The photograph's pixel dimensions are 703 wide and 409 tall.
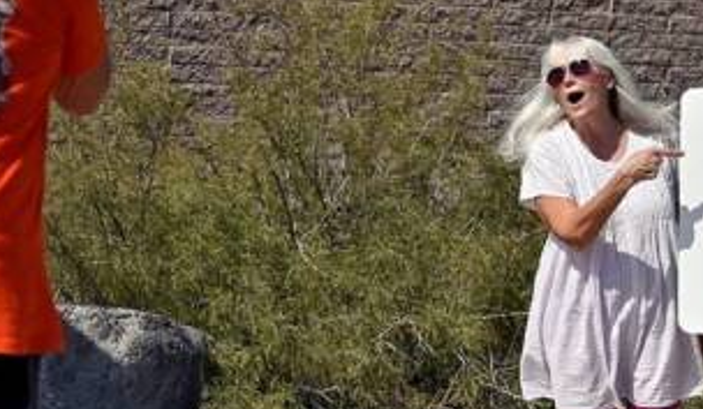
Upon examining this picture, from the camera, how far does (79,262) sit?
1426 centimetres

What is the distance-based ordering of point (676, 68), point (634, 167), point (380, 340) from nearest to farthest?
point (634, 167) → point (380, 340) → point (676, 68)

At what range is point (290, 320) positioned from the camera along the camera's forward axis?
45.6ft

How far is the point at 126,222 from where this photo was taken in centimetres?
1450

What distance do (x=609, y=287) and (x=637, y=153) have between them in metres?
0.40

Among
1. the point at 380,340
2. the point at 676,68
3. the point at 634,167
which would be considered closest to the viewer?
the point at 634,167

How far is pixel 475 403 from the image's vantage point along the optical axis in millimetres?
13937

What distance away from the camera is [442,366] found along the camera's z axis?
14007mm

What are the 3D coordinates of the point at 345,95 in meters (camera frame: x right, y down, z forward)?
(-0.03, -0.54, 14.99)

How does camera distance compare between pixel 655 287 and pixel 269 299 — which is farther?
pixel 269 299

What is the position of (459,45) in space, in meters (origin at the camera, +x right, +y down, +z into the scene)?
(0.60, -0.90, 17.05)

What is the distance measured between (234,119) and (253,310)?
108 inches

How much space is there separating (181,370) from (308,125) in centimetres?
184

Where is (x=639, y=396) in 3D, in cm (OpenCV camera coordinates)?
(82, 55, 861)

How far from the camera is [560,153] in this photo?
8.65m

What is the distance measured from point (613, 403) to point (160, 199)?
241 inches

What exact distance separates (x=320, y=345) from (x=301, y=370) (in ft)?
0.62

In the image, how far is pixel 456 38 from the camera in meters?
17.1

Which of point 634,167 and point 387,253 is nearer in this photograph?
point 634,167

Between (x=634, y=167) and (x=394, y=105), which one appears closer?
(x=634, y=167)

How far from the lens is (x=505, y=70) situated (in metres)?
17.4

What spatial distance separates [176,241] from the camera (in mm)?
14249

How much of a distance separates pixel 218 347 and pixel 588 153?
531 centimetres
